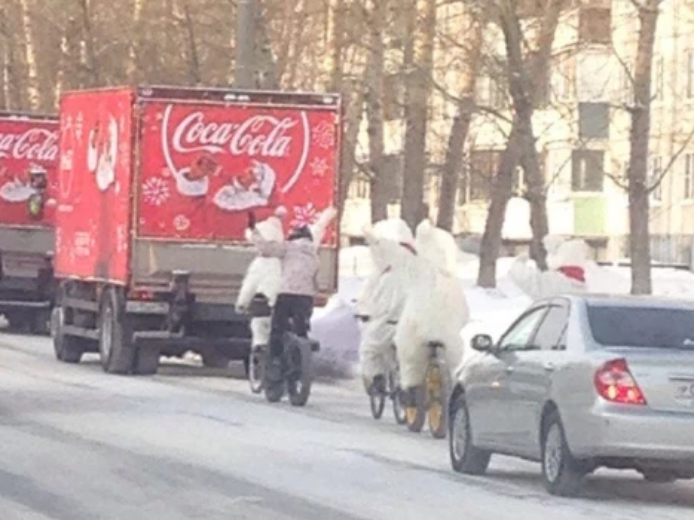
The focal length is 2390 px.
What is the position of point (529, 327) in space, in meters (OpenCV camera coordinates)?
(1.34, 0.50, 17.53)

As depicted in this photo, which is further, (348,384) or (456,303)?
(348,384)

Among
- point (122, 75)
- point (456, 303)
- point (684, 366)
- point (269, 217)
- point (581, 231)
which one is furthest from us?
point (581, 231)

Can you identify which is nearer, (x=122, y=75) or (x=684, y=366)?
(x=684, y=366)

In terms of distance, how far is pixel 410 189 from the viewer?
41.2 meters

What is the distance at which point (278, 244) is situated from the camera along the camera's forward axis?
80.5 feet

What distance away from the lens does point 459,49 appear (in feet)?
115

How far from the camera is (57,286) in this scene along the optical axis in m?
33.1

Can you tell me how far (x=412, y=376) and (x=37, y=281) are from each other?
17.1m

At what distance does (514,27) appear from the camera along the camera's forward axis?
32.3 meters

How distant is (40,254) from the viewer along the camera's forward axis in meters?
37.5

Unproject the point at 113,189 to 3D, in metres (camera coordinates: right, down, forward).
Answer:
(-2.83, -0.86, 28.94)

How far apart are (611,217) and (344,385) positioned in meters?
46.1

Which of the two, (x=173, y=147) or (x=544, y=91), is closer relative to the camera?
(x=173, y=147)

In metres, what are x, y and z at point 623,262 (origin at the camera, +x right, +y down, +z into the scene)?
(8.01, 0.06, 69.17)

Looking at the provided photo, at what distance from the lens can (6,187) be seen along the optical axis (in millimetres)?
37574

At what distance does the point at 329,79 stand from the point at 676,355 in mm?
27345

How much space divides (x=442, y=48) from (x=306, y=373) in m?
12.3

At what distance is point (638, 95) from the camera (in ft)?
105

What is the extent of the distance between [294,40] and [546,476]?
1223 inches

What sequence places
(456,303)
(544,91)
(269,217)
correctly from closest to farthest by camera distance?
(456,303) → (269,217) → (544,91)

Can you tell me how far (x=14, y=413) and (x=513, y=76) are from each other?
41.8ft

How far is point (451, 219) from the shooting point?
43.3 meters
